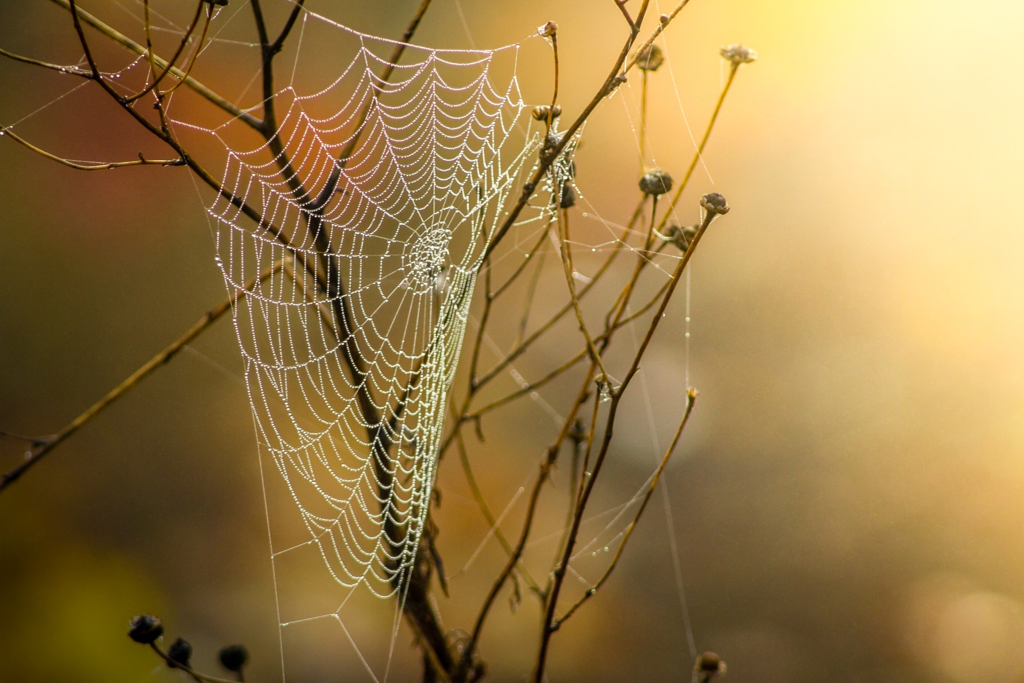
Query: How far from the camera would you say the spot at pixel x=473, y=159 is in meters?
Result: 0.561
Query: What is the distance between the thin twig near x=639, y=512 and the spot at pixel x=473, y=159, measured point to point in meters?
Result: 0.266
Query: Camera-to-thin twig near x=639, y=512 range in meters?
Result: 0.380
